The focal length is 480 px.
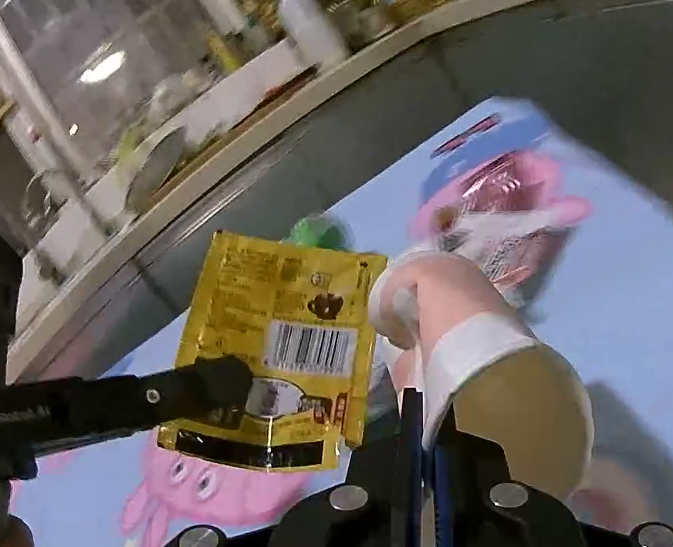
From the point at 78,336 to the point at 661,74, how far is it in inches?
43.08

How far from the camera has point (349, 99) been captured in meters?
0.92

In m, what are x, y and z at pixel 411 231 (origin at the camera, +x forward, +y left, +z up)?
(0.387, -0.061, 0.035)

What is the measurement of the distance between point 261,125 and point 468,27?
43.3cm

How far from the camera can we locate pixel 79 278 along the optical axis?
0.86 m

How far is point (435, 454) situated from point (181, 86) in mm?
1462

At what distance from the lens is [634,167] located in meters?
0.64

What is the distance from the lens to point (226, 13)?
133.3 cm

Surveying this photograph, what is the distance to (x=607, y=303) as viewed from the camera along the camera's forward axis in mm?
204

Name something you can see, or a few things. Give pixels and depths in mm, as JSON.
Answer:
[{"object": "barcode", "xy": [277, 355], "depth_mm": 181}]

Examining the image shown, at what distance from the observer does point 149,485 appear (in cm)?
35.2

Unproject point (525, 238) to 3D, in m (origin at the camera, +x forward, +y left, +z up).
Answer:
(0.286, -0.119, 0.023)

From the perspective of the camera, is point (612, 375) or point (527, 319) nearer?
point (612, 375)

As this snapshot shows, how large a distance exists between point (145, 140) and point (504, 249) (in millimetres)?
1285

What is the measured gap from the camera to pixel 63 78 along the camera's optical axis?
1361mm

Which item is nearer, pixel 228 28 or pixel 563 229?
pixel 563 229

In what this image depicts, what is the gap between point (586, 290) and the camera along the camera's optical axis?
0.22m

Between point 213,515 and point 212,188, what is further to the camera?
point 212,188
